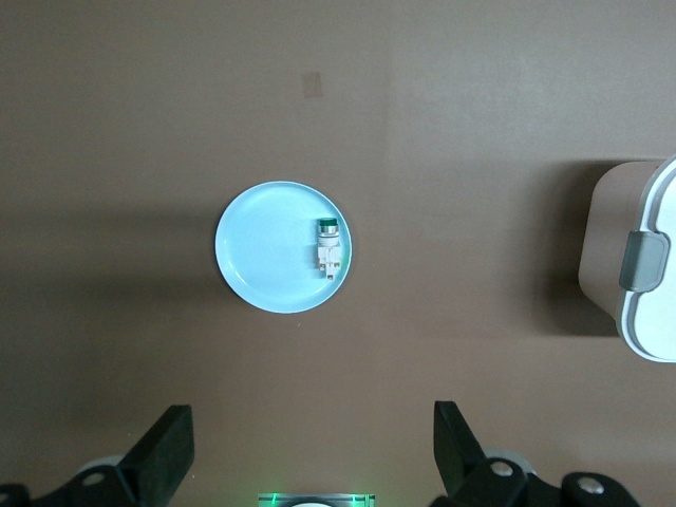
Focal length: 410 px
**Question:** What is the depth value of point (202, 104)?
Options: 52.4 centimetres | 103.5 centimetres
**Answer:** 52.4 centimetres

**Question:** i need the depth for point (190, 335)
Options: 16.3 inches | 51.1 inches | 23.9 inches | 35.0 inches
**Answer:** 23.9 inches

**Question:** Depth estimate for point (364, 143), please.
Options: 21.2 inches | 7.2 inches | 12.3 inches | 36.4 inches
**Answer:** 21.2 inches

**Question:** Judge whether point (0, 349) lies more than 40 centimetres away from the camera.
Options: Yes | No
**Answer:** Yes

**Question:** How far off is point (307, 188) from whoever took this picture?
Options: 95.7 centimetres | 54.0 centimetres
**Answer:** 54.0 centimetres

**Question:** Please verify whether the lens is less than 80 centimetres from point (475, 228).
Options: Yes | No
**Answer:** Yes

